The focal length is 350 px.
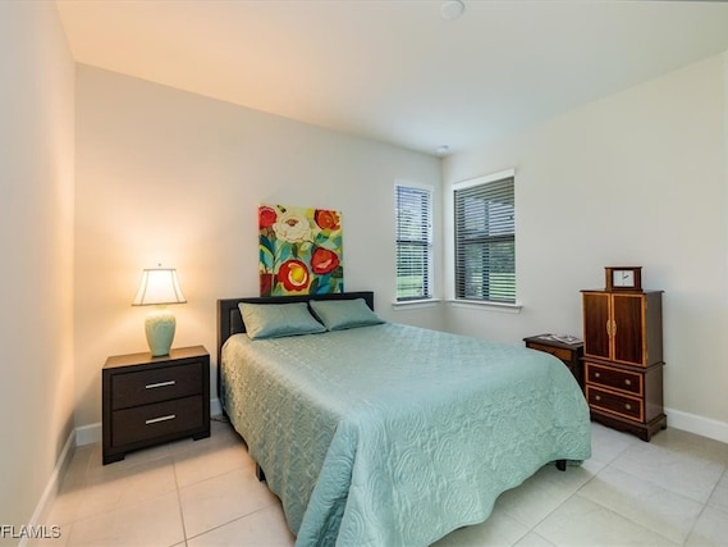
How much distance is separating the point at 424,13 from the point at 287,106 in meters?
1.54

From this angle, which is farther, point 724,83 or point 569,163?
point 569,163

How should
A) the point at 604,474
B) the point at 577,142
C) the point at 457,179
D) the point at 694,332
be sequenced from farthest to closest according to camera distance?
1. the point at 457,179
2. the point at 577,142
3. the point at 694,332
4. the point at 604,474

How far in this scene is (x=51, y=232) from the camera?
195 centimetres

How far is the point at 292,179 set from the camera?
335 cm

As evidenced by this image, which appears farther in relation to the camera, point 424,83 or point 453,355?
point 424,83

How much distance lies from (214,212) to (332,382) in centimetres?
201

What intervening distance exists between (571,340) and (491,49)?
2.36m

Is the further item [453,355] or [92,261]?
[92,261]

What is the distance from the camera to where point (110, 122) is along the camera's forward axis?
2.60 meters

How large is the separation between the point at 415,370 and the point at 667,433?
2.09 m

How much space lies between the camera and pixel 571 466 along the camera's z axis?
1.96 metres

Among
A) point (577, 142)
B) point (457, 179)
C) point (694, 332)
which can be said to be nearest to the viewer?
point (694, 332)

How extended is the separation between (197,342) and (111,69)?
2.10m

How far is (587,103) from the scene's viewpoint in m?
2.89

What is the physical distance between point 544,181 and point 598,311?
1.39m

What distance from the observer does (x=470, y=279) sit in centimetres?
418

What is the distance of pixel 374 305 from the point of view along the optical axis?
12.5 ft

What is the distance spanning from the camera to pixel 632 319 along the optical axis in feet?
7.74

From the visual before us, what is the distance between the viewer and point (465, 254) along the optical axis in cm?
424

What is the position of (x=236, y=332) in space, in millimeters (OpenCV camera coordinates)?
(-1062, 491, 2949)

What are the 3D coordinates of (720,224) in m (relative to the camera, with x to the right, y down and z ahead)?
(2.40, -0.33, 2.20)

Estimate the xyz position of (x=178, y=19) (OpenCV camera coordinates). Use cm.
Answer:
(-106, -145, 204)
